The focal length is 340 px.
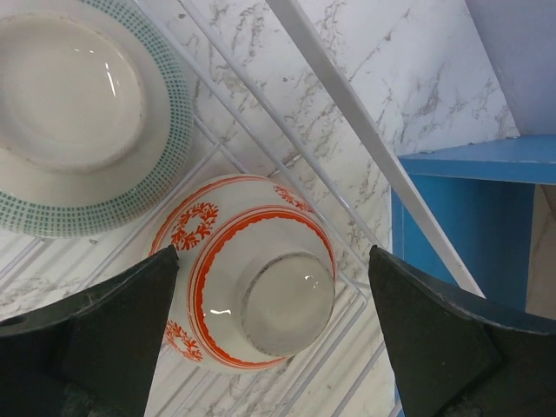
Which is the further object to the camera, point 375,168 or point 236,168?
point 375,168

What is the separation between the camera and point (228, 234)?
13.4cm

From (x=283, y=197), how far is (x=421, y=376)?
8.8 centimetres

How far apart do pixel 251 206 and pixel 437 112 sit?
22.7cm

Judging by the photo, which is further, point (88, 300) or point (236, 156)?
point (236, 156)

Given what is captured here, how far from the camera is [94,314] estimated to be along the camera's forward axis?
8.2cm

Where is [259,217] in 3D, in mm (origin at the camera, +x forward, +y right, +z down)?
(137, -7, 3)

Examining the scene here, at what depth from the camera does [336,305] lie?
0.894ft

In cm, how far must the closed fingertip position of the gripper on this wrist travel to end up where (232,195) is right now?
3.2

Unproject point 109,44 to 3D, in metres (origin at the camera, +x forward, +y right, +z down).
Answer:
(0.112, -0.056, -0.055)

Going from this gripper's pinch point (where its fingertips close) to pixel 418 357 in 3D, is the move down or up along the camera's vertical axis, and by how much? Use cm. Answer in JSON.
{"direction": "down", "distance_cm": 2.3}

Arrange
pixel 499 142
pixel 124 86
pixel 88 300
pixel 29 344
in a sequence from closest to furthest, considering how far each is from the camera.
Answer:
pixel 29 344, pixel 88 300, pixel 124 86, pixel 499 142

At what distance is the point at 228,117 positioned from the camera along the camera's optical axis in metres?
0.207

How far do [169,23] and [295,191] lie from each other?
127 millimetres

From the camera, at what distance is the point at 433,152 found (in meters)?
0.280

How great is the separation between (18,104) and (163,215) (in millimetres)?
94

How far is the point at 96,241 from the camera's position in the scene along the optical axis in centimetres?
18.4

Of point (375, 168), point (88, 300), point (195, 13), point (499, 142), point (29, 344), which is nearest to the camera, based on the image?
point (29, 344)

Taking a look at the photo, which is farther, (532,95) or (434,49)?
(532,95)

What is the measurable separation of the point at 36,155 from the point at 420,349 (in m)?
0.136

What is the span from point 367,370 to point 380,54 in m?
0.264

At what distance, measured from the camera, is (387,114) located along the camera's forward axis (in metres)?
0.265

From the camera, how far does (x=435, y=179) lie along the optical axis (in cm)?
28.5

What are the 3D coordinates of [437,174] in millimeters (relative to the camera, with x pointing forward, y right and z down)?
(238, 113, -25)

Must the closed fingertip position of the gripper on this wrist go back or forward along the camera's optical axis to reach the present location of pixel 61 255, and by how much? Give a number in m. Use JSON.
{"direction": "forward", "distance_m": 0.028}

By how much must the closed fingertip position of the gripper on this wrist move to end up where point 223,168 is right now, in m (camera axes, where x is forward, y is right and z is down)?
(0.062, -0.031, -0.046)

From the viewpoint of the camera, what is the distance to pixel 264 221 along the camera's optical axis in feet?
0.448
